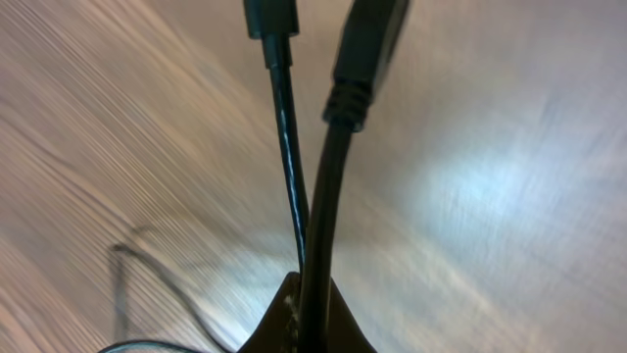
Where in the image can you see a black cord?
[318,216]

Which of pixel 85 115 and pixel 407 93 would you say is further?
pixel 85 115

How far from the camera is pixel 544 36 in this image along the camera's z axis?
0.653ft

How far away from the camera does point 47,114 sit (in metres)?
0.297

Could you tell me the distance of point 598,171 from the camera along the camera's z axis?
0.200 metres

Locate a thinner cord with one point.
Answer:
(287, 127)

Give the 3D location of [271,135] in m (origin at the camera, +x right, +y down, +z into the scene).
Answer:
(-0.033, -0.033, 0.248)

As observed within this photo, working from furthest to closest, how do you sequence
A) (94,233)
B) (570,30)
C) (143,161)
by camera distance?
(94,233) → (143,161) → (570,30)

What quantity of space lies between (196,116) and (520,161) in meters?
0.242

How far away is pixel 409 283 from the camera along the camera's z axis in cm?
23.6

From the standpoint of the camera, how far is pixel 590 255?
20.6 cm

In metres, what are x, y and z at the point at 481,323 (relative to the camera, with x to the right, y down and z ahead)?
(0.120, 0.104, 0.227)

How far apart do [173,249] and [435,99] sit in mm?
247

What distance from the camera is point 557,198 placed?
0.207 meters

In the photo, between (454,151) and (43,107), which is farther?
(43,107)

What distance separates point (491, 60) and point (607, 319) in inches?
7.36

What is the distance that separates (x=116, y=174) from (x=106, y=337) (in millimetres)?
168

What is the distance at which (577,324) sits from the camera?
212 mm

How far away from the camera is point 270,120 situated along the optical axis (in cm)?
24.7
